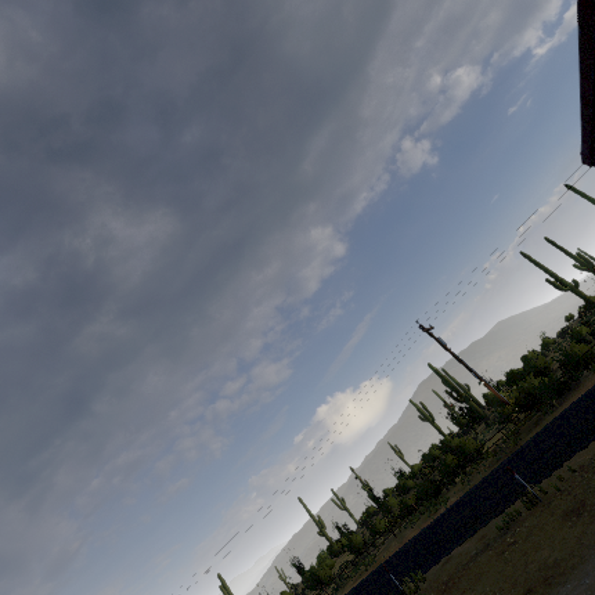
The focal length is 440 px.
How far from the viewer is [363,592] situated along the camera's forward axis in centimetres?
2461

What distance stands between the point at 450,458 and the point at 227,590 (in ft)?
149

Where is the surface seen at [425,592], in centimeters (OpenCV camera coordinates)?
(405, 968, 1603)

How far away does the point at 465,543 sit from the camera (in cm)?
1705

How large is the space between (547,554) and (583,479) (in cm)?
290

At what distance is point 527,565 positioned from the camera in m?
11.5

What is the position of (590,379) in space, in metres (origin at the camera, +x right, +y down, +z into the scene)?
(14.35, 3.93, 24.37)

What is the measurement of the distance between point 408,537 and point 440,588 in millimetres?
14702

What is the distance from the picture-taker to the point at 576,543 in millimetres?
10532

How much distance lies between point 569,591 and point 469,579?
5127mm

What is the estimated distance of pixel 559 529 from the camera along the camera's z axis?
1182 cm

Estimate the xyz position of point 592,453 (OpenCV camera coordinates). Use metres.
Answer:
(8.35, 4.38, 14.23)

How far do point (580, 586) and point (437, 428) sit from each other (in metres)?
60.3

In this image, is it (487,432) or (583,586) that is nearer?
(583,586)

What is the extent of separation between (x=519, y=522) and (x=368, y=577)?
54.3 feet

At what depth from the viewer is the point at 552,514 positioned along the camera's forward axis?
42.2 ft

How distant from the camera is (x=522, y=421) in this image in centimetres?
2790

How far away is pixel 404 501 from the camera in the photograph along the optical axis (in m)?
33.4

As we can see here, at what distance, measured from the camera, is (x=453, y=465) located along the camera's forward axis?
101 ft
